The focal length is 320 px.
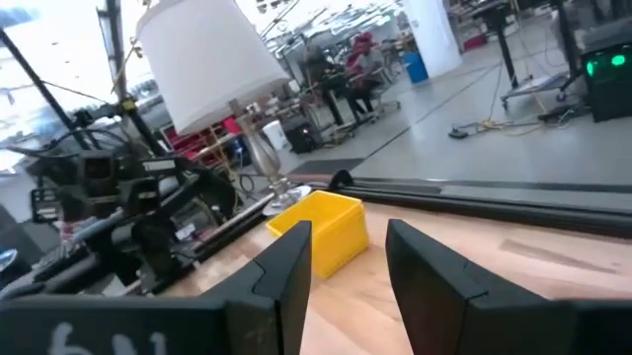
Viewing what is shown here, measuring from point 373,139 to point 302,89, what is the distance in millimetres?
1212

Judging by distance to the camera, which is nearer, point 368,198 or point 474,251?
point 474,251

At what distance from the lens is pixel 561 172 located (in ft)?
6.387

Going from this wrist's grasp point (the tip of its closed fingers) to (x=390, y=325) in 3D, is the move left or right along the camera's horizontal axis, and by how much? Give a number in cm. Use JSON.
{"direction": "right", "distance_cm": 6.1}

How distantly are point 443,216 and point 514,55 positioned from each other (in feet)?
13.395

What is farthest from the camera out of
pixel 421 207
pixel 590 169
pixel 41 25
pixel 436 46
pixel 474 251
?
pixel 436 46

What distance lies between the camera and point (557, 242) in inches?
12.99

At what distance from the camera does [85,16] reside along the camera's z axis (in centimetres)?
343.8

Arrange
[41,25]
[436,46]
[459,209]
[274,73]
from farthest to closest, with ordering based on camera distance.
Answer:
[436,46]
[41,25]
[274,73]
[459,209]

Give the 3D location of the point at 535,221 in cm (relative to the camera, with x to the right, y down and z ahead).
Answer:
(24.3, 4.8, 36.1)

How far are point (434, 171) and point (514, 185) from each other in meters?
0.695

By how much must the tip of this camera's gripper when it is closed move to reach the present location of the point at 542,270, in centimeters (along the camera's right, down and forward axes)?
(20.3, 7.0, 19.7)

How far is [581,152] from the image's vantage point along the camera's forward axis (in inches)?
80.80

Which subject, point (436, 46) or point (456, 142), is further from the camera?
point (436, 46)

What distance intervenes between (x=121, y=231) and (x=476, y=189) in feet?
6.873

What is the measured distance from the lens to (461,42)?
177.90 inches

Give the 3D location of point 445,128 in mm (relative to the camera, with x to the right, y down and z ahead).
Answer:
(1309, -526, 3361)

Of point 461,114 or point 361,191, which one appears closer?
point 361,191

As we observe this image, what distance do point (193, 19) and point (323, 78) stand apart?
388.1 cm

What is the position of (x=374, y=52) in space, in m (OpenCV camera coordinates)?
(0.748, -1.749, 4.448)

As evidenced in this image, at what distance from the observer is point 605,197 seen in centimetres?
160.1

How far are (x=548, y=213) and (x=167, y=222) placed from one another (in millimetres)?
730

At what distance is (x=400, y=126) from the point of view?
3.909m

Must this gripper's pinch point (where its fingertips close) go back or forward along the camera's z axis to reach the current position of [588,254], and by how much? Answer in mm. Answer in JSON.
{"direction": "forward", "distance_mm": 191}

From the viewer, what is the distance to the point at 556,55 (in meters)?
3.277

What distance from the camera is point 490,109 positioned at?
334.2 centimetres

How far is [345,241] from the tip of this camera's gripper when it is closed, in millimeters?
349
